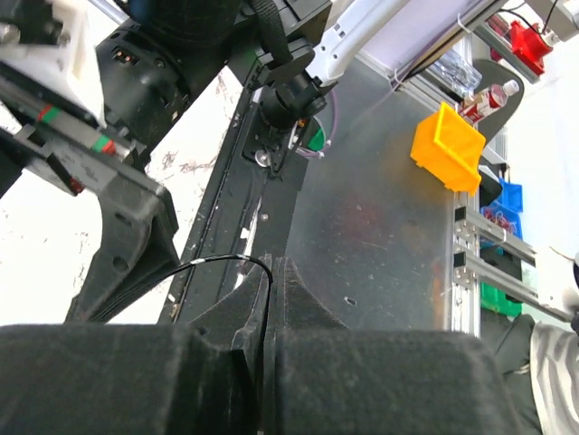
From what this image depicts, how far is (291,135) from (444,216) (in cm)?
39.5

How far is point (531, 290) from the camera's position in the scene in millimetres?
786

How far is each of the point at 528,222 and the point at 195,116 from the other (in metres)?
2.231

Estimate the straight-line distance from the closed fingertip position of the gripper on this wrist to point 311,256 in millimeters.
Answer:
422

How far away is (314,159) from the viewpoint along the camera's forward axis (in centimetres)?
62.9

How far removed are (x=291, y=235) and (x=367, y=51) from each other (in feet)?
1.590

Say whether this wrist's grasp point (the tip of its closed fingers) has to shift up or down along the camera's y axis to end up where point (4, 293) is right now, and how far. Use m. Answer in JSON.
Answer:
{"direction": "down", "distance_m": 0.056}

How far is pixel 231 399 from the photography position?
0.056 meters

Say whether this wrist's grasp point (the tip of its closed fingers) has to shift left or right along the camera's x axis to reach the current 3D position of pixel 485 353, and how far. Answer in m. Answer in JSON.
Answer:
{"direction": "right", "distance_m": 0.025}

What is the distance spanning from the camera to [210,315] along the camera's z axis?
0.276 ft

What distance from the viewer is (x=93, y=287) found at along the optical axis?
0.172m

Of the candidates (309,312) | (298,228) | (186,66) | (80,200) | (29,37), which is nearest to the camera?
(309,312)

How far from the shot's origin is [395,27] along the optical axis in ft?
2.348

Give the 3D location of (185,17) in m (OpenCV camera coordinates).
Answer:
(-0.050, -0.096, 0.165)

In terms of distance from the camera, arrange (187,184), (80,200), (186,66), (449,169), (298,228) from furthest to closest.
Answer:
(449,169)
(298,228)
(187,184)
(80,200)
(186,66)

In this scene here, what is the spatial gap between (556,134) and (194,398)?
105.99 inches

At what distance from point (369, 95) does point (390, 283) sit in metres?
0.399

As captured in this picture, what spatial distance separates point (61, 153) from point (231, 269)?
13.94 inches

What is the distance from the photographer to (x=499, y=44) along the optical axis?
1155 mm

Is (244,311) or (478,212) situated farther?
(478,212)

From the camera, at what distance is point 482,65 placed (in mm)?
1034

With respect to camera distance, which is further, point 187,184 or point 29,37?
point 187,184

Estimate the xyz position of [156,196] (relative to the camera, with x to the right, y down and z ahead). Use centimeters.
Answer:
(-5.4, -1.0, 14.1)

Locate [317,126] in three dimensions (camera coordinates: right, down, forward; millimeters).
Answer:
(48, -175, 650)

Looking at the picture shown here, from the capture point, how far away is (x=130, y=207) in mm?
138

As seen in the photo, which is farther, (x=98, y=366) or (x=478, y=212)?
(x=478, y=212)

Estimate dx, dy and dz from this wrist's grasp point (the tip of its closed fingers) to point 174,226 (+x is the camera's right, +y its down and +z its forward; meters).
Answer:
(-0.052, -0.017, 0.026)
